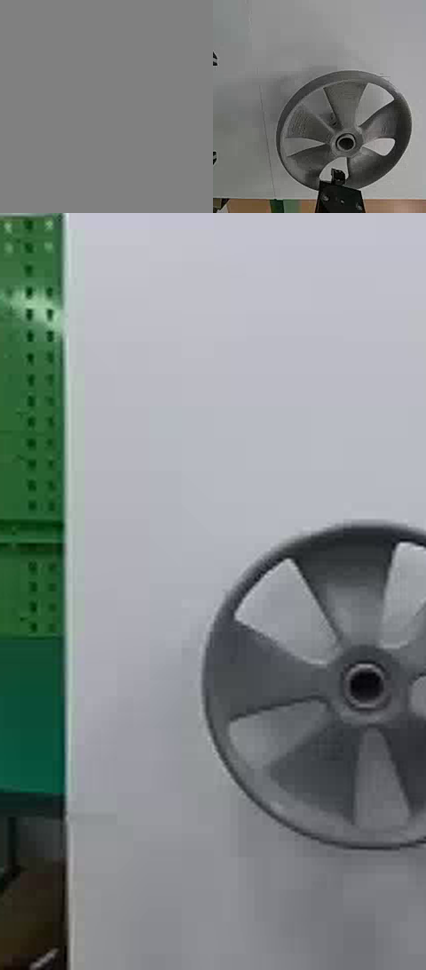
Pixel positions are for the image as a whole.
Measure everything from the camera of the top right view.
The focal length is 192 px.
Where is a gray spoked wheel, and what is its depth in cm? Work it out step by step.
Pixel: (345, 99)
Edge pixels: (276, 133), (411, 127)
Apparent size = √((411 - 276)² + (133 - 127)²) = 135 px
Real size ≈ 27.7 cm
Depth = focal length × real size / apparent size = 192 × 27.7 / 135 = 39.4 cm
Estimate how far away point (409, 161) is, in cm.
54.1
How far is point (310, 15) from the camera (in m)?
0.40
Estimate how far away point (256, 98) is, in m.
0.49
